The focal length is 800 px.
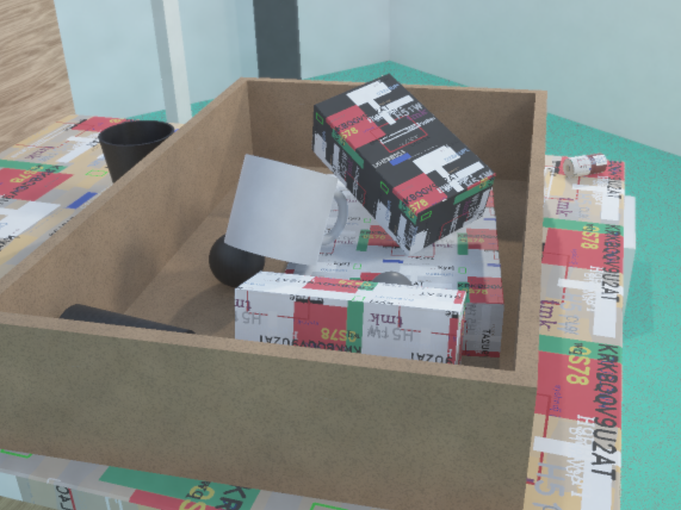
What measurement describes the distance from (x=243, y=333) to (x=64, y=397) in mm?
136

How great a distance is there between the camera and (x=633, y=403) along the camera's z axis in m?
1.969

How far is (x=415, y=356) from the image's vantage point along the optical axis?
583 millimetres

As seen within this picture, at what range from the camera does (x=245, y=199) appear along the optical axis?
0.688 meters

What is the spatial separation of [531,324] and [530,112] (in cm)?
51.9

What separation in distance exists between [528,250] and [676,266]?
7.007 feet

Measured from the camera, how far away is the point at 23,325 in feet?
1.814

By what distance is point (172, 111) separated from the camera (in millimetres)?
2086

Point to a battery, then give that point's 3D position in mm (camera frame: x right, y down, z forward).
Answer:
(584, 165), at (317, -117, 1039)

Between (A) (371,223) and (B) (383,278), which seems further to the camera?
(A) (371,223)

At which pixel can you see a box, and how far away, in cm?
(401, 162), 73.9 cm

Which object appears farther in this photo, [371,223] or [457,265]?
[371,223]

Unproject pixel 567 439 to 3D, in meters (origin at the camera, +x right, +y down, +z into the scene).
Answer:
(0.174, 0.141, 0.613)

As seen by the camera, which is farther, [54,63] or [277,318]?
[54,63]

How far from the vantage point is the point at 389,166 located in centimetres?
73.5

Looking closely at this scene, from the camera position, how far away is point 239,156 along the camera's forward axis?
41.65 inches

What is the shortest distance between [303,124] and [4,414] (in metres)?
0.591

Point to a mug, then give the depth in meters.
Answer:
(284, 211), 0.676 meters

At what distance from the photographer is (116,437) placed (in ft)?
1.917

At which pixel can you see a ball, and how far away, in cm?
(233, 263), 78.6 cm

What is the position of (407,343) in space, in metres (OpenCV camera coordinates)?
(0.049, 0.065, 0.582)
